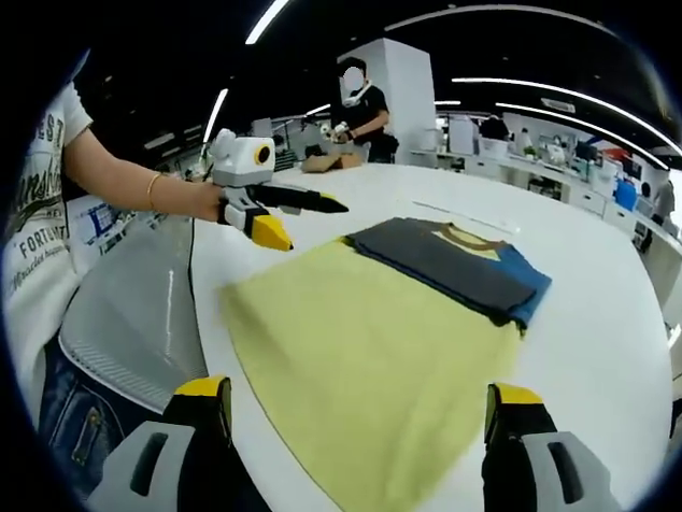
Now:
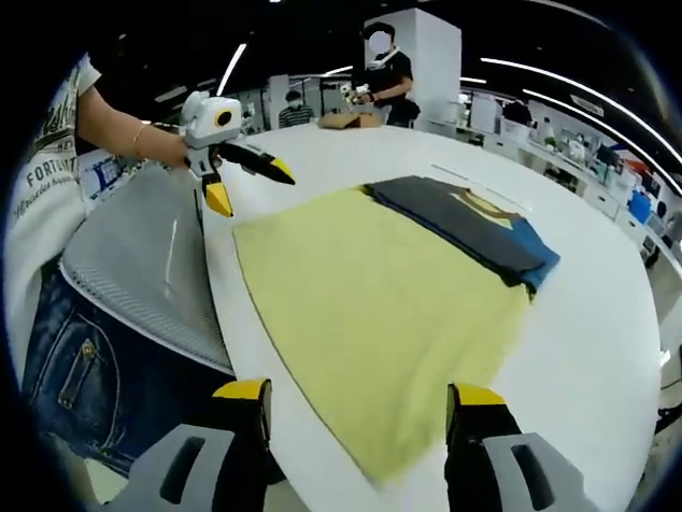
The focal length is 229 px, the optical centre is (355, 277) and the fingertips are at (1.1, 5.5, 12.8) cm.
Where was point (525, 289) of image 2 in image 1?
[515, 326]
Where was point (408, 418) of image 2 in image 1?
[398, 476]
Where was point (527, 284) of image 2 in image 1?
[517, 321]
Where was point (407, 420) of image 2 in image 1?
[397, 477]
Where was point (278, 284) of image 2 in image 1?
[264, 352]
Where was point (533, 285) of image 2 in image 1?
[523, 321]
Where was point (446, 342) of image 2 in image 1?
[434, 397]
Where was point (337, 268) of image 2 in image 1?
[320, 331]
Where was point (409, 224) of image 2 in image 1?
[391, 273]
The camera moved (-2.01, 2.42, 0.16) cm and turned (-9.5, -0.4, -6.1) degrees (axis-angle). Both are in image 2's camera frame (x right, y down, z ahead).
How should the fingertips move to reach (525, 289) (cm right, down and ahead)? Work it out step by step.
Same point in image 1: (515, 326)
Lens distortion: too large to triangulate
Depth ≈ 20.7 cm
Right of the camera ≈ 19.3 cm
Down from the camera ≈ 1.4 cm
From the fingertips = (right, down, depth) - fingertips = (19.3, 1.4, 20.7) - (1.1, 5.5, 12.8) = (18.2, -4.1, 7.9) cm
Would closing now pinch that exact spot? no
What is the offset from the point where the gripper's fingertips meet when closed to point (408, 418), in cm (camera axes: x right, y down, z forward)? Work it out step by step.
Same point in image 1: (398, 476)
Lens distortion: too large to triangulate
Depth ≈ 13.4 cm
Right of the camera ≈ 3.7 cm
Down from the camera ≈ 9.9 cm
From the fingertips = (right, down, depth) - fingertips = (3.7, 9.9, 13.4) - (1.1, 5.5, 12.8) = (2.6, 4.4, 0.6) cm
Would closing now pinch that exact spot? no
